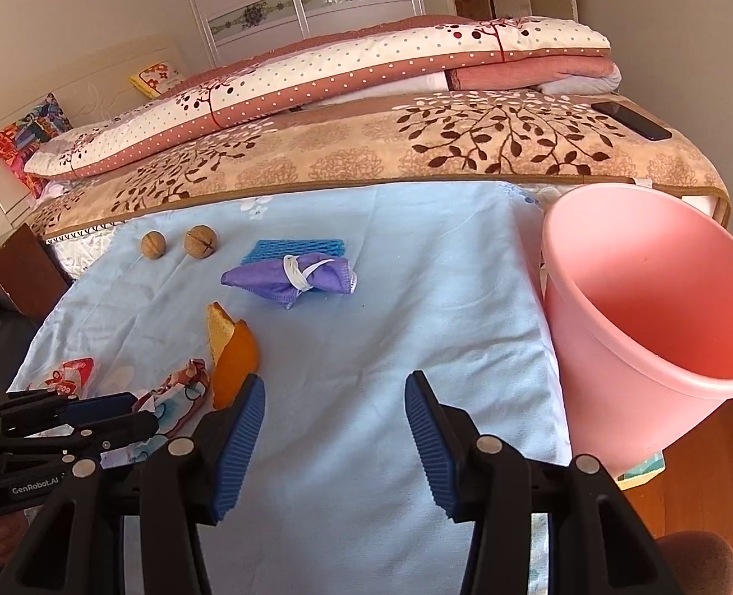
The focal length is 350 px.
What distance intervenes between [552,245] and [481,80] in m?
0.51

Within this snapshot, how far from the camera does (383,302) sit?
0.814 feet

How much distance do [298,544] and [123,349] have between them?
0.769ft

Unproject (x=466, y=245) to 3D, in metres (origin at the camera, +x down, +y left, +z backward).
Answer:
(-0.042, -0.083, -0.273)

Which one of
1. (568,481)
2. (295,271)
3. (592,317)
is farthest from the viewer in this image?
(295,271)

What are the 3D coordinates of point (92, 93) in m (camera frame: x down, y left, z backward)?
(-1.068, 1.387, -1.124)

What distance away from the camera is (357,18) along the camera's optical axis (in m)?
1.89

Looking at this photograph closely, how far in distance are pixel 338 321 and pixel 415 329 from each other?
55 millimetres

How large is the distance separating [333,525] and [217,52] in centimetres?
319.0

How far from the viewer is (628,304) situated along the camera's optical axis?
29.5 cm

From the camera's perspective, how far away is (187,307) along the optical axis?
280mm

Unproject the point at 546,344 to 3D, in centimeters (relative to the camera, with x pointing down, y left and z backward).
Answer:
(2.8, -10.8, -18.5)

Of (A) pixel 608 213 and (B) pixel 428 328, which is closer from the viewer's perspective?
(B) pixel 428 328

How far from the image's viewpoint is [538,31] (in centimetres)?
42.7

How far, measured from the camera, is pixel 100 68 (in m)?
1.13

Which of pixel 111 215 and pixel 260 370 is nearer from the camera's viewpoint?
pixel 260 370

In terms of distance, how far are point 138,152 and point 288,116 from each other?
450mm

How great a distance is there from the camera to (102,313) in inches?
11.77

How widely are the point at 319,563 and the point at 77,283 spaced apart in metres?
0.44

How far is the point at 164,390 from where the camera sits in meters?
0.20

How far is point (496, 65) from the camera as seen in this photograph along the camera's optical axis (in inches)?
19.98

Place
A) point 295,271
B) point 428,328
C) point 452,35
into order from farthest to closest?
point 452,35, point 295,271, point 428,328

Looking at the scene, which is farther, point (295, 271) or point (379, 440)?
point (295, 271)
